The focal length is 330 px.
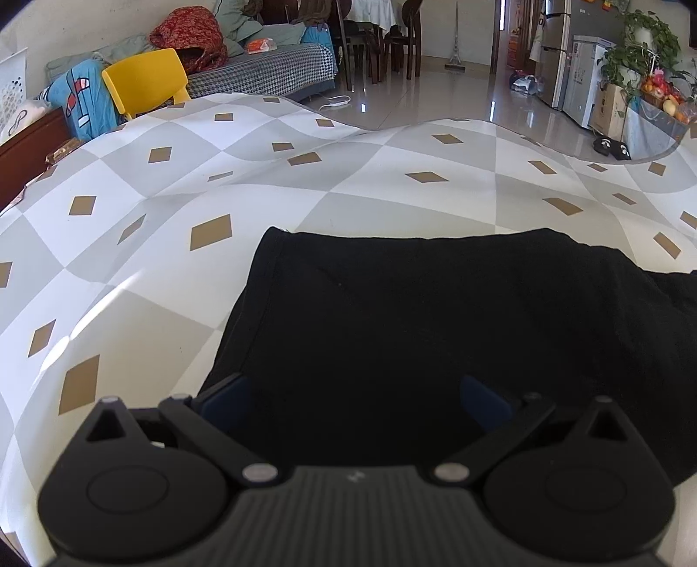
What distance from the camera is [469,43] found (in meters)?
3.205

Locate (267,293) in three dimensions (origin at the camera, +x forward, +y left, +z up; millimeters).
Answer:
(214, 60, 5)

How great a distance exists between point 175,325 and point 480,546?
23.5cm

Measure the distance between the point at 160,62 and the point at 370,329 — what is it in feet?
3.189

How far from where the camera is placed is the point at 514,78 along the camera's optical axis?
254.9 centimetres

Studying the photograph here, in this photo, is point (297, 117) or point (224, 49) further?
point (224, 49)

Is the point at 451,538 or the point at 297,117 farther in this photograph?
the point at 297,117

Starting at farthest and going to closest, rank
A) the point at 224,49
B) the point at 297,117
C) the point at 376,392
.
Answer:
the point at 224,49
the point at 297,117
the point at 376,392

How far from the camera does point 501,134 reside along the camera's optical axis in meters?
0.555

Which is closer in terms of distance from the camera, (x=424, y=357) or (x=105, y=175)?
(x=424, y=357)

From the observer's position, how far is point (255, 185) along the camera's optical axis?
35.6 cm

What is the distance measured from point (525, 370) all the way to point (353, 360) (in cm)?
10.4

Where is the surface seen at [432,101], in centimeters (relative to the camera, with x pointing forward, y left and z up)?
(182.0, -50.8, 131.7)

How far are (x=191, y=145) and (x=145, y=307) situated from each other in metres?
0.471

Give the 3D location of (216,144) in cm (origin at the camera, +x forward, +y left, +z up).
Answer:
(56.3, 28.3, 31.8)

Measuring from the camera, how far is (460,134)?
526 millimetres

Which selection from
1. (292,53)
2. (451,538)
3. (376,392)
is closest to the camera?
(451,538)

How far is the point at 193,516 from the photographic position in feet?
0.143

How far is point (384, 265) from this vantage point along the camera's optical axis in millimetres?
231

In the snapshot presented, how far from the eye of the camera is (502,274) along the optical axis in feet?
0.728

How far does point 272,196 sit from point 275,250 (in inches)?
4.92

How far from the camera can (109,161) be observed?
1.440ft

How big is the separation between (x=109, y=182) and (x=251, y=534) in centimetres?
61.7
